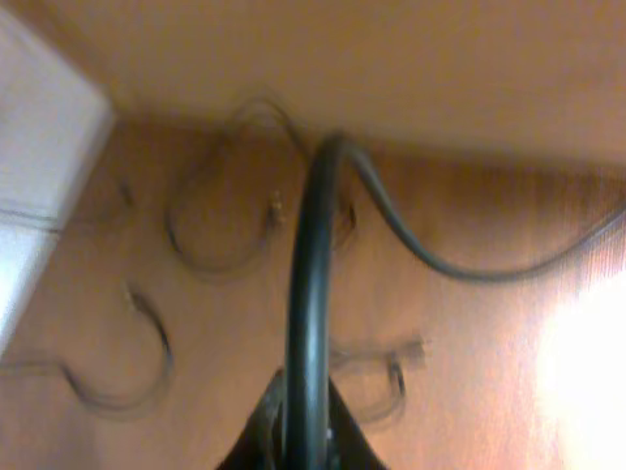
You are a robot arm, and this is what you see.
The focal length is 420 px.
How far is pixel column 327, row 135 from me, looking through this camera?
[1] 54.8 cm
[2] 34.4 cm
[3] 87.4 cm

1

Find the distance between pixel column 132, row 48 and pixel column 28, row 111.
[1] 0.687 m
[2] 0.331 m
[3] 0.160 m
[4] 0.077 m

3

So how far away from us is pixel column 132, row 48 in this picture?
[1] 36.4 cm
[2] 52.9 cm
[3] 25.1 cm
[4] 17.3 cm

2

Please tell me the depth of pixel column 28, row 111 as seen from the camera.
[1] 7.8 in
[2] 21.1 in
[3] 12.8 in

2

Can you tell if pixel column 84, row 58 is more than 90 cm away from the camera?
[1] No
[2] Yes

1

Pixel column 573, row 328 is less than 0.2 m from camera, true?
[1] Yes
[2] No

2

